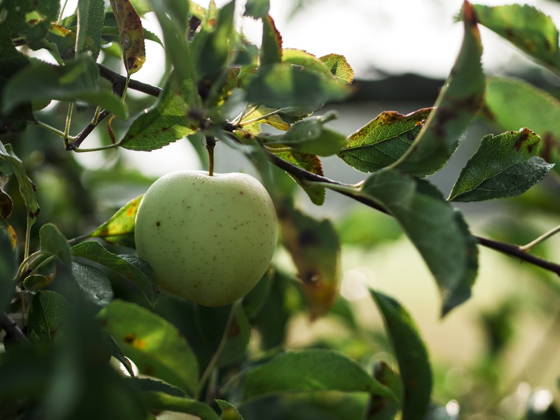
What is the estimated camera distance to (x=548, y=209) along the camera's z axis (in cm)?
125

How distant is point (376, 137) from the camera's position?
15.0 inches

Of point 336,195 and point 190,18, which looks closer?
point 190,18

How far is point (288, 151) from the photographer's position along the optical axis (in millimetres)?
375

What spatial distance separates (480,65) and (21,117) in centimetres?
26

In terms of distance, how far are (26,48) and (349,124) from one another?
2.20 m

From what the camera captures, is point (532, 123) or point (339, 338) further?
point (339, 338)

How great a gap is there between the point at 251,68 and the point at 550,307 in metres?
1.29

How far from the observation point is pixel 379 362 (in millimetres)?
523

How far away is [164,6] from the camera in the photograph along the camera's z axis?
0.87ft

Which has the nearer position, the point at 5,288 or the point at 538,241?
the point at 5,288

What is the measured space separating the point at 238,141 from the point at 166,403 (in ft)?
0.48

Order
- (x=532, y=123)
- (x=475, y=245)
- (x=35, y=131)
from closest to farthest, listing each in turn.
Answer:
(x=475, y=245)
(x=532, y=123)
(x=35, y=131)

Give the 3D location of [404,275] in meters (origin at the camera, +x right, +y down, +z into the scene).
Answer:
(0.77, 0.41, 3.61)

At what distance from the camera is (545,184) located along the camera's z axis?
1.72 meters

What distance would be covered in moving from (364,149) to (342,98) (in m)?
0.12

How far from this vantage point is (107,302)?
1.06 ft

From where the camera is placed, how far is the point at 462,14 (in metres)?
0.27

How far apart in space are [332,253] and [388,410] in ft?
0.83

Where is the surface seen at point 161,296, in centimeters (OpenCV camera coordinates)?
(-15, 11, 73)

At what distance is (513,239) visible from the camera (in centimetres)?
129

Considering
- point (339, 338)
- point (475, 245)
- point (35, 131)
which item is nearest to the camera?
point (475, 245)

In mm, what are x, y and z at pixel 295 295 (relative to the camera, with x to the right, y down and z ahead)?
(27, 141, 965)
